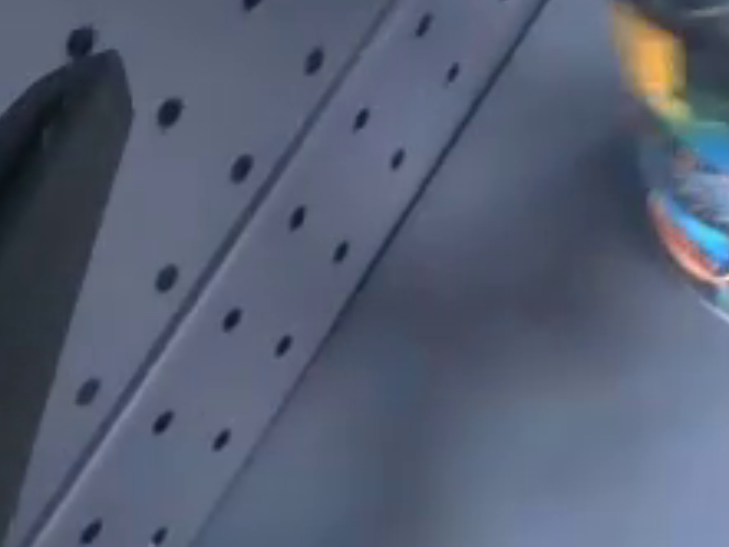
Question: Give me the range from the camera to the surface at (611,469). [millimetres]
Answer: Roughly 228 millimetres

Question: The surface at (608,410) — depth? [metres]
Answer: Roughly 0.233 metres

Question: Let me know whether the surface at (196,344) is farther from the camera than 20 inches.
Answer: Nope

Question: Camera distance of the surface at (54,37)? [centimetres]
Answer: Roughly 15.5 centimetres

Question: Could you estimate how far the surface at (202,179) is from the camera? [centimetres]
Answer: Roughly 19.7 centimetres

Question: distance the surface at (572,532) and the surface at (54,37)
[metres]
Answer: Roughly 0.142 metres

